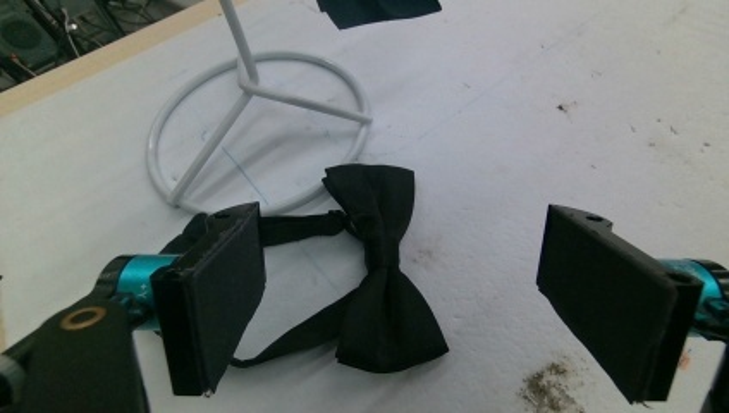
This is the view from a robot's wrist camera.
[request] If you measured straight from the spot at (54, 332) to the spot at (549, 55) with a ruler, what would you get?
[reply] around 280 mm
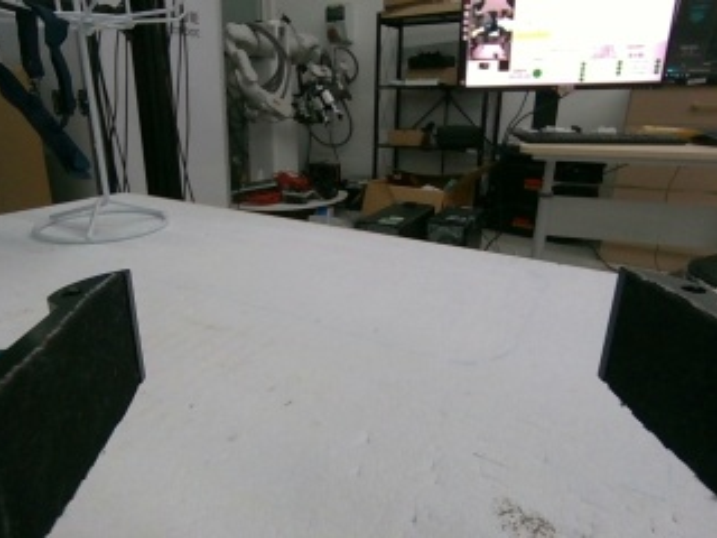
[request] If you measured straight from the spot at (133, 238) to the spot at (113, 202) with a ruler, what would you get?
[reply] around 194 mm
